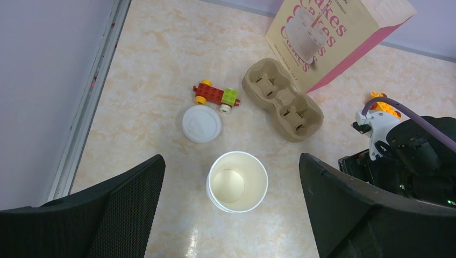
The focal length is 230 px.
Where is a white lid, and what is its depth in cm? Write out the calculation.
Pixel: (201, 123)
Opposite edges: (182, 124), (221, 124)
Size in pixels = 221 - 182 = 39 px
True size ≈ 9.1 cm
Distance from the camera = focal length × true size / size in pixels = 230 × 9.1 / 39 = 53.7 cm
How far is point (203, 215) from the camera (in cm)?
51.4
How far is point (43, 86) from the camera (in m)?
0.437
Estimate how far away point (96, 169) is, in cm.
50.0
